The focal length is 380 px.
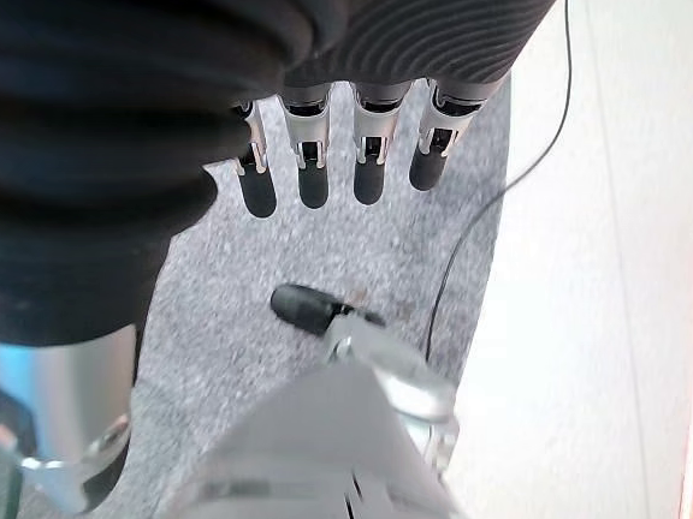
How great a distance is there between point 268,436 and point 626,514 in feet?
2.672

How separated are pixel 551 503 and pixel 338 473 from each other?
0.707 metres

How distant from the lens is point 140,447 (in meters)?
0.575

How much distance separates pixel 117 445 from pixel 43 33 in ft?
0.230

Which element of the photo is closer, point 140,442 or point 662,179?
point 140,442

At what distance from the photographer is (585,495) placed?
0.651 metres

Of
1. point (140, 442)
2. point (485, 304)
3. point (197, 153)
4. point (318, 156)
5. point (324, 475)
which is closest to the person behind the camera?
point (197, 153)

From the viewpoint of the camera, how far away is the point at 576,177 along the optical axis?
2.435 feet

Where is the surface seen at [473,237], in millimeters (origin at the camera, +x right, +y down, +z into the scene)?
(227, -38, 689)

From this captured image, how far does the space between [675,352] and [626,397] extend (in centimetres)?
12.8

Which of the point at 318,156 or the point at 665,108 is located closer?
the point at 318,156

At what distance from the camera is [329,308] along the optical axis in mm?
599

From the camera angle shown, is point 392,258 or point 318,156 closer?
point 318,156

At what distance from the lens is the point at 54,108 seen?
0.039m

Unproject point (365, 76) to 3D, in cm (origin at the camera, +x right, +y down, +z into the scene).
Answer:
(0.5, -4.9, 10.6)

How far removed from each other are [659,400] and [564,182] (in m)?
0.427

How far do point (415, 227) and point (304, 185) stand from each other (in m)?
0.503

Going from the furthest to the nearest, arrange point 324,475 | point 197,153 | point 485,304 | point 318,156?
1. point 485,304
2. point 318,156
3. point 324,475
4. point 197,153

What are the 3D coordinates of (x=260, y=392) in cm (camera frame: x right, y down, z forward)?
(-13.9, 21.8, 60.6)

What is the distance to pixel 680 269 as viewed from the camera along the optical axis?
2.398ft

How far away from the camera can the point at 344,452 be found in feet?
0.499

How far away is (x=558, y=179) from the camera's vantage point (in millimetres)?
737

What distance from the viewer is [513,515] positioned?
63.4 centimetres
